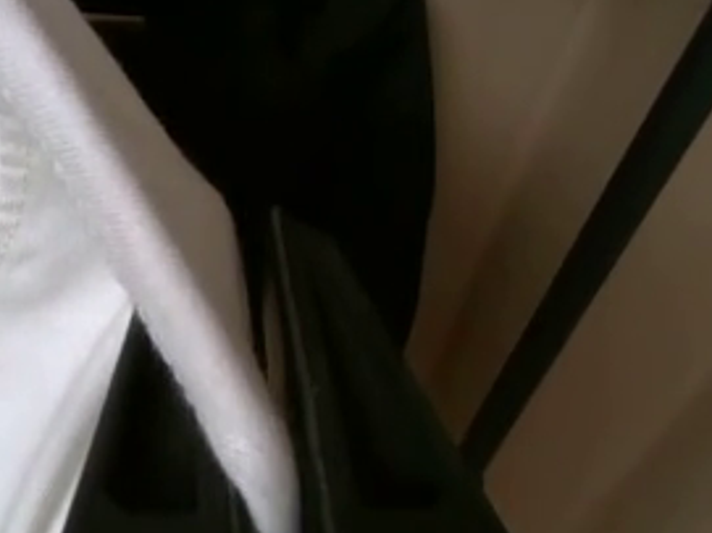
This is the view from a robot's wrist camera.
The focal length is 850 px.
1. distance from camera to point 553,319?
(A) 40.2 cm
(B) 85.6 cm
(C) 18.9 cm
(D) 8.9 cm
A
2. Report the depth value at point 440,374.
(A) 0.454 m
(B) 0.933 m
B
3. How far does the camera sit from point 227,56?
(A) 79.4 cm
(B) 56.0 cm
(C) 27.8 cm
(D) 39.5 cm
B
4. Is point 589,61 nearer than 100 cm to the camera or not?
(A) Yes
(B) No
A
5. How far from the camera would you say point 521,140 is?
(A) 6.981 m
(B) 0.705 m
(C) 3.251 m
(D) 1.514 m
B
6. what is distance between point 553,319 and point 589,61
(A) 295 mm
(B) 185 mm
A
